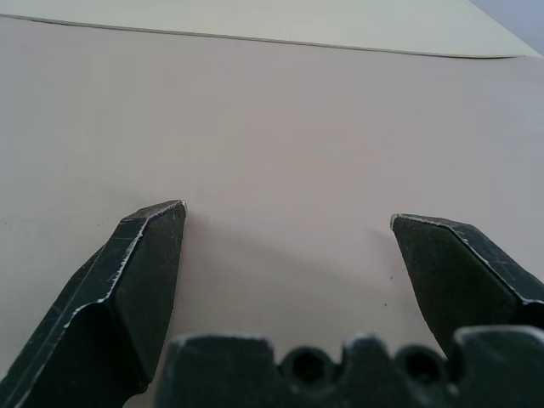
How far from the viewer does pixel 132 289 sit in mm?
63

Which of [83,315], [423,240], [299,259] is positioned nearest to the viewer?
[83,315]

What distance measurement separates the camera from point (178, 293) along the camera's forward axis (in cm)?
9.3

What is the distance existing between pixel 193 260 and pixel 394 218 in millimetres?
60

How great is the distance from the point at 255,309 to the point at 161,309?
0.028m

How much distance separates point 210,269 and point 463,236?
0.065m

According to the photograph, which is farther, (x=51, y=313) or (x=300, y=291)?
(x=300, y=291)

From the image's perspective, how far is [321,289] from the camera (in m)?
0.100

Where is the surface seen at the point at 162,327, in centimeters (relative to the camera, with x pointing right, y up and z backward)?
(-2.3, -2.7, -7.4)

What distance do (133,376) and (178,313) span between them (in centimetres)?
2.5

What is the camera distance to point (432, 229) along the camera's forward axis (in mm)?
81

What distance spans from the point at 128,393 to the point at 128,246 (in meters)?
0.029

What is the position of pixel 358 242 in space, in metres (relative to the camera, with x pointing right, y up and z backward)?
(0.030, -0.013, -0.112)

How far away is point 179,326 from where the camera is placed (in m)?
0.084

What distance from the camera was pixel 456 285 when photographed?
7.1cm

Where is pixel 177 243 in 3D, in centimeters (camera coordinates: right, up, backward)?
(-2.4, -1.1, -8.9)

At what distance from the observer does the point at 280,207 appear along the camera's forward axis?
11.7 cm

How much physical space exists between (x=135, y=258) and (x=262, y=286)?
0.043 meters

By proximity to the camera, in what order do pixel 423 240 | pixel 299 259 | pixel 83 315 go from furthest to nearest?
pixel 299 259 > pixel 423 240 > pixel 83 315

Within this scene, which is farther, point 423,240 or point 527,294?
point 423,240

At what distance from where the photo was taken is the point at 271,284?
0.099 metres

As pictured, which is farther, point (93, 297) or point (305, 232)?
point (305, 232)

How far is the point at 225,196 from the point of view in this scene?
0.383 feet
